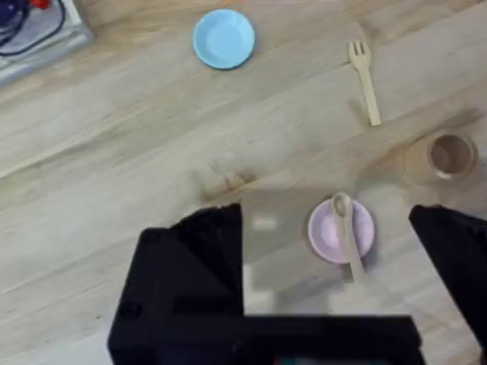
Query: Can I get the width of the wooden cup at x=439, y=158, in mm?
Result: 55 millimetres.
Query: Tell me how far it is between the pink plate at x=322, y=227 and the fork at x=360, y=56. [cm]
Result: 22.6 centimetres.
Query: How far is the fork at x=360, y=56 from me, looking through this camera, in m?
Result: 0.476 metres.
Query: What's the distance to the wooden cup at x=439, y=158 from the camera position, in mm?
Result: 441 millimetres.
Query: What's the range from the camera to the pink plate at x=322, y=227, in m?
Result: 0.452 metres.
